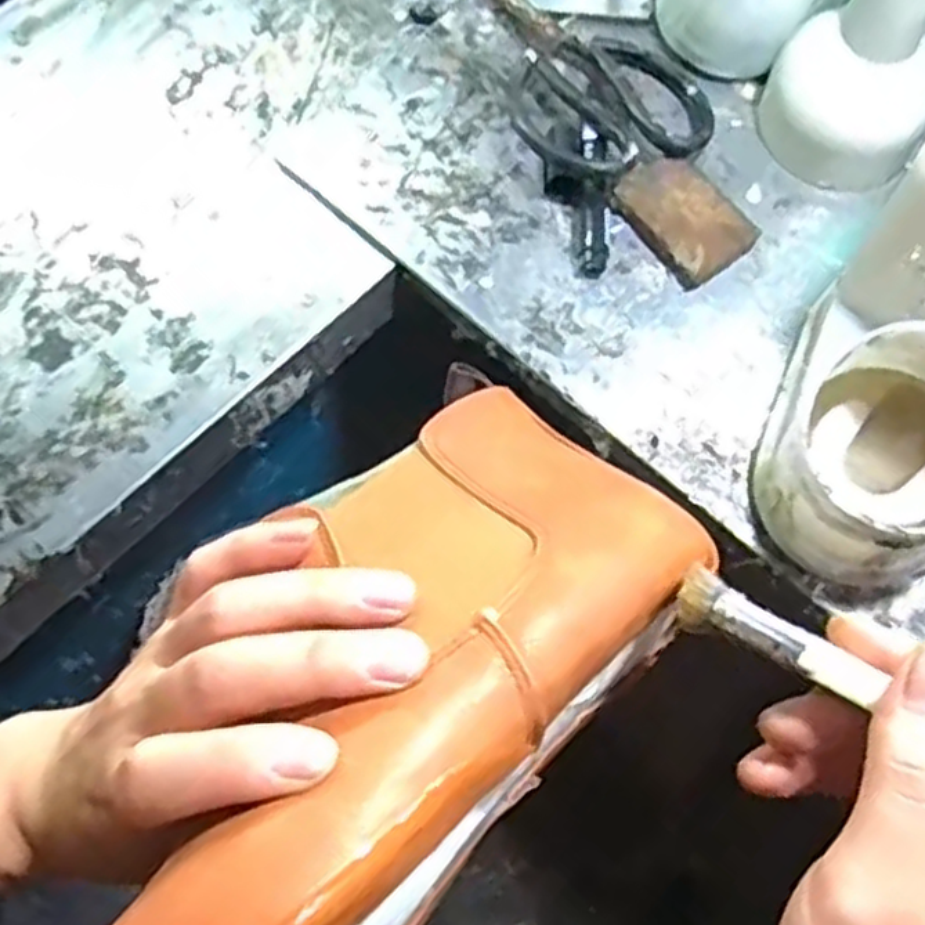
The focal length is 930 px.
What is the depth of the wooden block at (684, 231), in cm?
49.6
